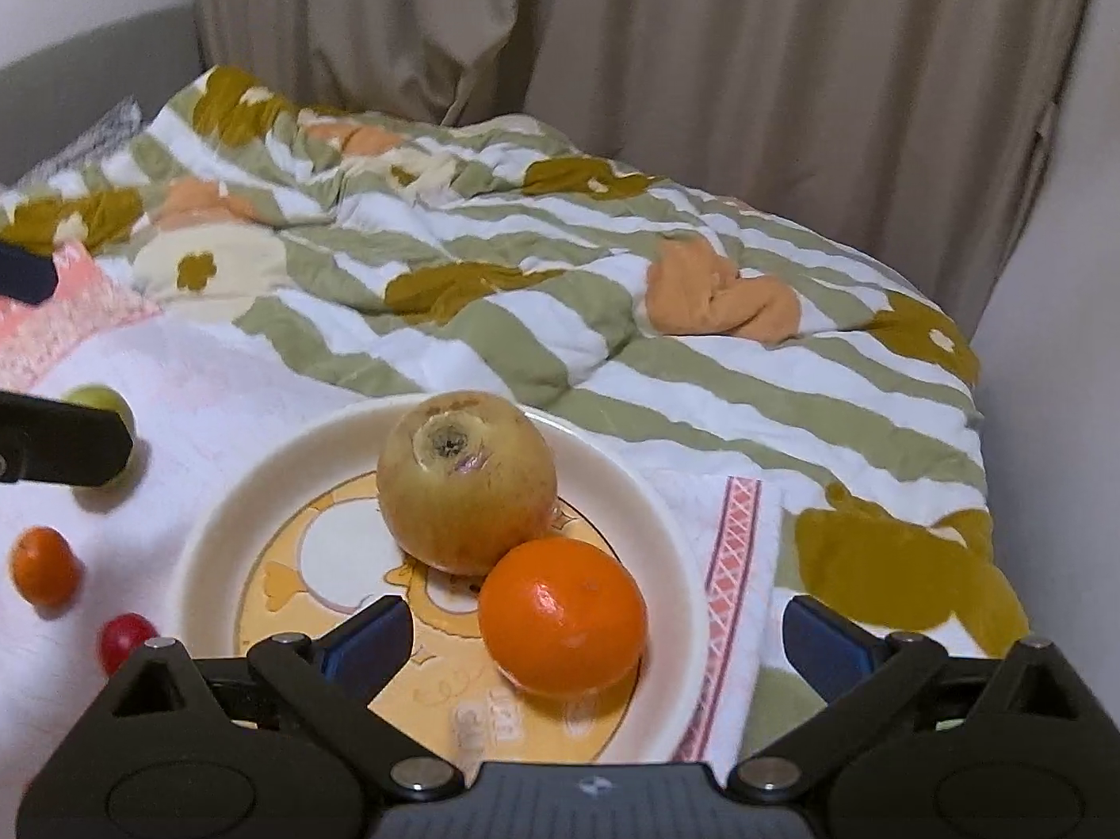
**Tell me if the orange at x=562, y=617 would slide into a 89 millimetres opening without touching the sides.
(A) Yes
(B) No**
A

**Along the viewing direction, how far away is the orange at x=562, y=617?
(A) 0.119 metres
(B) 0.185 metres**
B

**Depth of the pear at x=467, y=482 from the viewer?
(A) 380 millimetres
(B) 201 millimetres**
B

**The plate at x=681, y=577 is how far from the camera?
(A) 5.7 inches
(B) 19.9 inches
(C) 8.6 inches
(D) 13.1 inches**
C

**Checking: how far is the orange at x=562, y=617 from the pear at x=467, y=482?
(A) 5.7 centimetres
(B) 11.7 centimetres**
A

